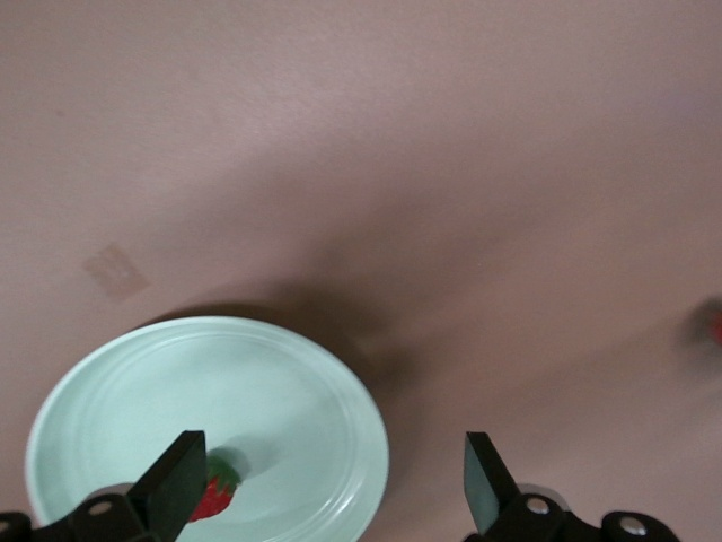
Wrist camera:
Estimate the straight-line distance from the gripper tips to the mint-green plate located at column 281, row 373. Tell me briefly. 10.5 cm in a straight line.
